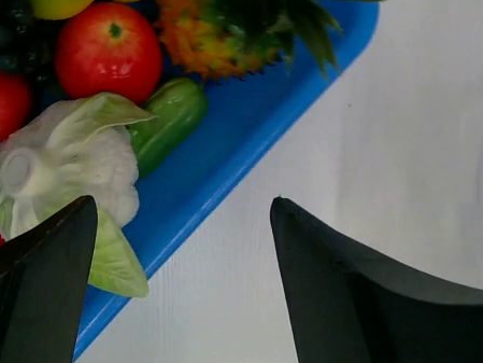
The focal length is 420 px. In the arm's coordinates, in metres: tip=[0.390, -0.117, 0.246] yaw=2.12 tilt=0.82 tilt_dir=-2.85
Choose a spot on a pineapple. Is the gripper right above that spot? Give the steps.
Pineapple: at (237, 2)
Going straight down, the gripper lands at: (137, 169)
Gap right in the picture ≈ 0.060 m
Gap up in the picture ≈ 0.105 m
Picture right, in the arm's axes = (cos(yaw), sin(yaw)) = (cos(2.12), sin(2.12)) = (-0.522, 0.853)
Picture up, in the arm's axes = (-sin(yaw), cos(yaw)) = (-0.853, -0.522)
Move = gap right * picture right + gap up * picture up = 0.060 * (-0.522, 0.853) + 0.105 * (-0.853, -0.522) = (-0.121, -0.004) m
Goal = tip + move = (0.390, -0.117) + (-0.121, -0.004) = (0.269, -0.121) m
Distance to move = sqrt((-0.121)^2 + (-0.004)^2) = 0.121 m
Lined up (within 0.02 m)? 0.121 >= 0.02, so no
